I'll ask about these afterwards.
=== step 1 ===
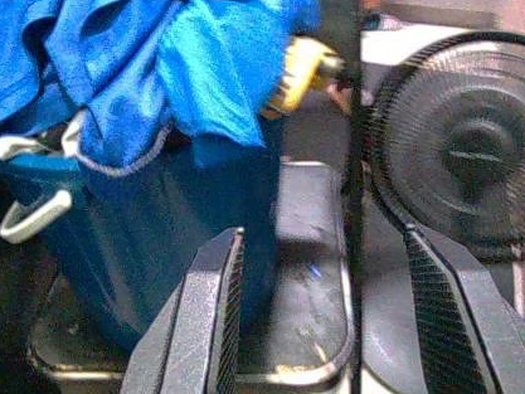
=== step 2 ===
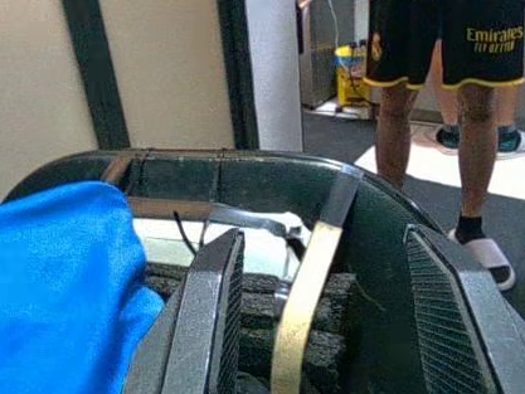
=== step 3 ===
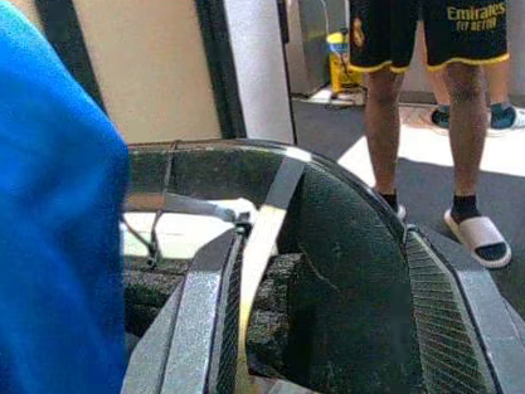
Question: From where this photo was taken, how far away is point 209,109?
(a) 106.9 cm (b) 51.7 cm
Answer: a

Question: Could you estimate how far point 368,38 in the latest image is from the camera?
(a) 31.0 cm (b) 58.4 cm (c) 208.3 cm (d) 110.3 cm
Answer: d

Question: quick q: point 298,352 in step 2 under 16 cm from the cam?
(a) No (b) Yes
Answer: a

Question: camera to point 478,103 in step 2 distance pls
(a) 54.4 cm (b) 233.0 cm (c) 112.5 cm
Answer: c

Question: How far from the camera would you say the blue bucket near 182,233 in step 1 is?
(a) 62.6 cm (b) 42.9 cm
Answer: b

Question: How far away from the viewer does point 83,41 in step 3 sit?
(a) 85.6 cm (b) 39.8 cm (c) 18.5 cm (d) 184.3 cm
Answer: a

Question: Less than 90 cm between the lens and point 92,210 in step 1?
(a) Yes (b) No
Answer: a

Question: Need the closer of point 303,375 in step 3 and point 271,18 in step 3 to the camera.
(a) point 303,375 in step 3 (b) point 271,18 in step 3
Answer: a

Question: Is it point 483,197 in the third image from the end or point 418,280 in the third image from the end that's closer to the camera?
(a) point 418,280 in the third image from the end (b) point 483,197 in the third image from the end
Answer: a

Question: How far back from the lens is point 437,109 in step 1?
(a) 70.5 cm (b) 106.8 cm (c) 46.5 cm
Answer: a

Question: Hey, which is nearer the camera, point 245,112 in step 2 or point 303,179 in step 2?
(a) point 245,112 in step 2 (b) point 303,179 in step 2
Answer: b

